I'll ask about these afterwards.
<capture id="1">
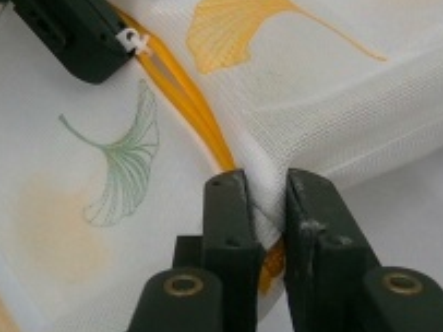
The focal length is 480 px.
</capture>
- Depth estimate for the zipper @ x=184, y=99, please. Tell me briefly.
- 167mm from the camera.
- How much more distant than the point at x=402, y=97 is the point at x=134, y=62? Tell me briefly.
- Close to 65mm.
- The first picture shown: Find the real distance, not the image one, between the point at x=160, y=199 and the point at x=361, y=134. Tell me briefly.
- It comes to 83mm.
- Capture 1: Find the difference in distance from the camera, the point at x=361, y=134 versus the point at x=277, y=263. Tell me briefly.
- 25mm.
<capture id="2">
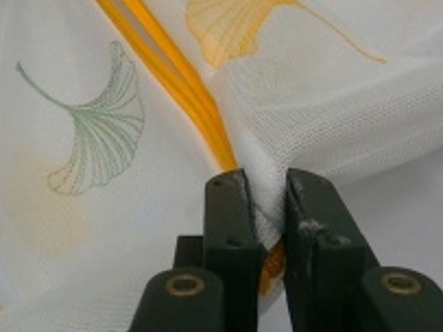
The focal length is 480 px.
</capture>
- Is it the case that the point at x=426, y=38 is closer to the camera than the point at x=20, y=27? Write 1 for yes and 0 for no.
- 1
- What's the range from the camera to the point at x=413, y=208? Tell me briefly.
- Estimated at 147mm.
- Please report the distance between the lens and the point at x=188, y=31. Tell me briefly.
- The camera is 147mm from the point at x=188, y=31.
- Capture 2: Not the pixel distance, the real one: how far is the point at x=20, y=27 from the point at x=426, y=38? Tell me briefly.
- Roughly 171mm in a straight line.
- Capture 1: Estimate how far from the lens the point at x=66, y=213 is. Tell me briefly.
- The depth is 190mm.
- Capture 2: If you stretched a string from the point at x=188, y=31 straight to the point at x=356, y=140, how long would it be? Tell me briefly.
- 61mm
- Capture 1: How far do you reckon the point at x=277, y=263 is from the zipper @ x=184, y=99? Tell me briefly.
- Roughly 83mm.
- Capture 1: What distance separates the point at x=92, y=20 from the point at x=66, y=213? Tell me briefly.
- Roughly 74mm in a straight line.
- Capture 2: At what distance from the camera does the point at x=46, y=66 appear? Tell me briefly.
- Around 206mm.
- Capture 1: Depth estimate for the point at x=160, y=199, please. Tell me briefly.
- That's 179mm.
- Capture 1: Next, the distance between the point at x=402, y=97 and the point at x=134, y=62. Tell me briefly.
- The distance is about 109mm.
